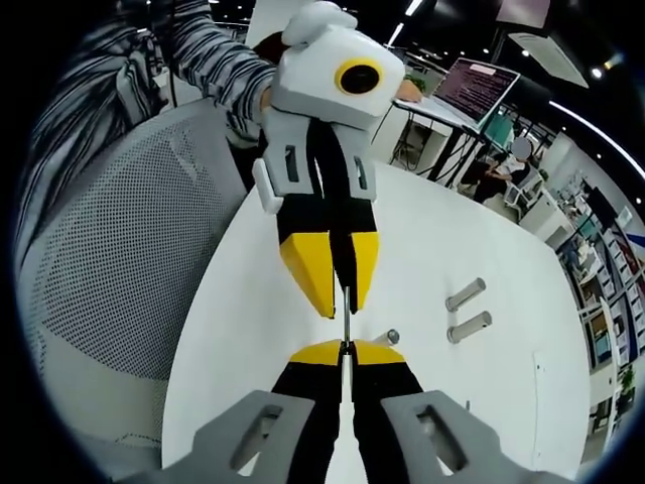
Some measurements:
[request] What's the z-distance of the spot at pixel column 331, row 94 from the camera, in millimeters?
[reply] 104 millimeters
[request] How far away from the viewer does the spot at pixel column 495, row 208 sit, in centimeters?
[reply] 244.3 centimeters
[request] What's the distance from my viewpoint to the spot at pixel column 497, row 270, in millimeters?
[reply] 359 millimeters
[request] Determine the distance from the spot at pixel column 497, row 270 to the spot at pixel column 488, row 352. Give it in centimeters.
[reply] 20.0 centimeters
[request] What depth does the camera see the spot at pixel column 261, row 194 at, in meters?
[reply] 0.110 meters
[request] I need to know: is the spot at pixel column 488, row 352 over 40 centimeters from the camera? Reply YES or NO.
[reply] NO
